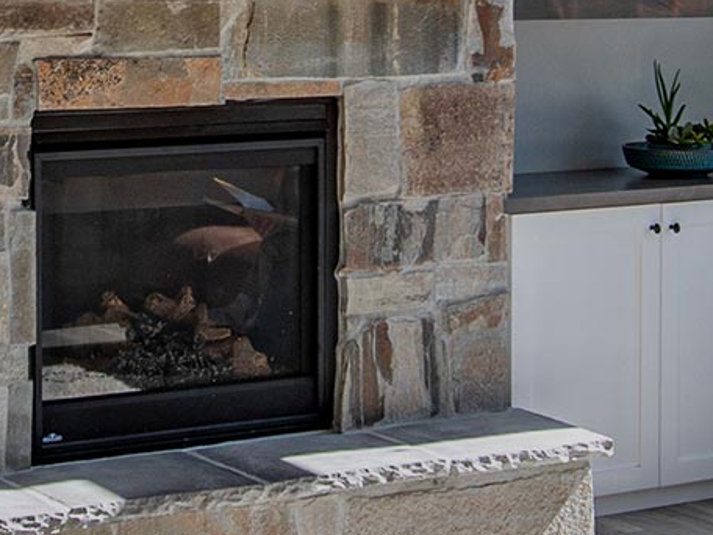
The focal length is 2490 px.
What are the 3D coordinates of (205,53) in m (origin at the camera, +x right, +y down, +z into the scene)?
(-0.29, -0.41, 4.79)

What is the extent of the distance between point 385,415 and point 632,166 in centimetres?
111

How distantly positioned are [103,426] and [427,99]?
3.11 feet

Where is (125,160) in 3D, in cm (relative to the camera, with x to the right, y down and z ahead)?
(-45, -21, 481)

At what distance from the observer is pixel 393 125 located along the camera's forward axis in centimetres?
506

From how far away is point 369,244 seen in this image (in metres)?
5.07

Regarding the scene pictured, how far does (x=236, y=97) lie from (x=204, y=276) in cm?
38

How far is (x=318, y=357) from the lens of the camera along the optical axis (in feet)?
16.8

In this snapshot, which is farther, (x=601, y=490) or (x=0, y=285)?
(x=601, y=490)

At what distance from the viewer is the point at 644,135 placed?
20.1 feet

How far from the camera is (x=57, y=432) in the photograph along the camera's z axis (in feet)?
15.8

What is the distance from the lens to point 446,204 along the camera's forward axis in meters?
5.17

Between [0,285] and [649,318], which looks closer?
[0,285]

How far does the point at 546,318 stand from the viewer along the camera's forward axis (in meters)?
5.49

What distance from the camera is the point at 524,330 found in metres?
5.46

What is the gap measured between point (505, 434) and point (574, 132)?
1.16 metres

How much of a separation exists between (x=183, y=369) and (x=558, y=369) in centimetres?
97

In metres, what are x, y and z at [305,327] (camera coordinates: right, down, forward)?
(-0.11, 0.12, 5.13)

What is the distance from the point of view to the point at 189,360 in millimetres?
4989

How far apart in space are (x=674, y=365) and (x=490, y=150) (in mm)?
820
